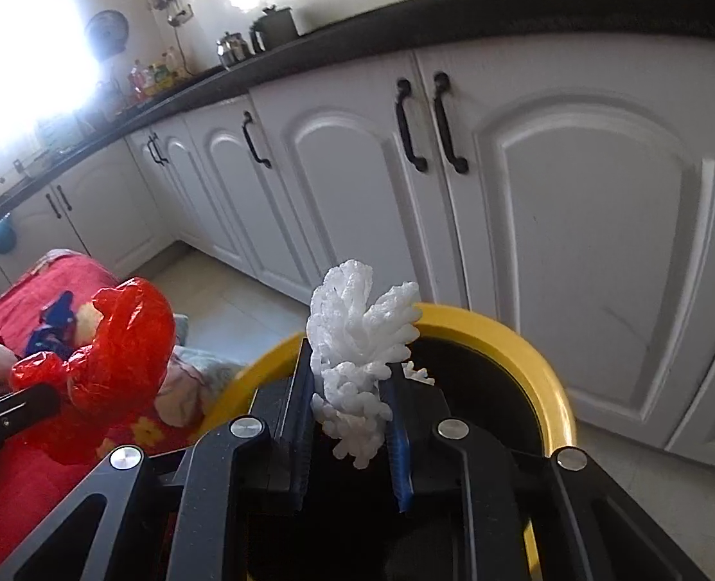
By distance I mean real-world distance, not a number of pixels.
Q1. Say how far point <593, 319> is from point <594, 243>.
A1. 0.115 meters

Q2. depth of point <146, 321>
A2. 0.168 meters

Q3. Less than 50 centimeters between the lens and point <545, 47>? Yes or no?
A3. yes

